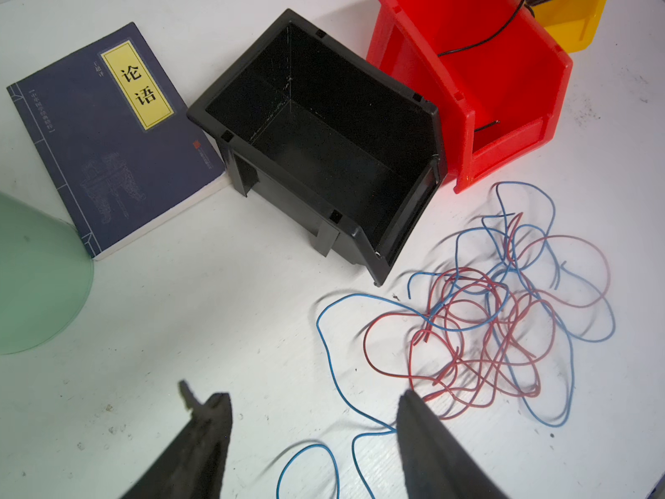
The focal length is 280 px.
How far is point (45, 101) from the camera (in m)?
0.255
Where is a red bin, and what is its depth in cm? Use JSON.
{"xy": [502, 82], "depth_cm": 28.6}
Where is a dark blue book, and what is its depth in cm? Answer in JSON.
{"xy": [134, 163], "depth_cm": 24.7}
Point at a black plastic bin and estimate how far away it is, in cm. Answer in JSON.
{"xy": [327, 136], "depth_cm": 28.0}
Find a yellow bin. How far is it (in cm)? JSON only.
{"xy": [568, 19], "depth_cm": 31.7}
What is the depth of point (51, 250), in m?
0.186
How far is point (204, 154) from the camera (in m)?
0.253
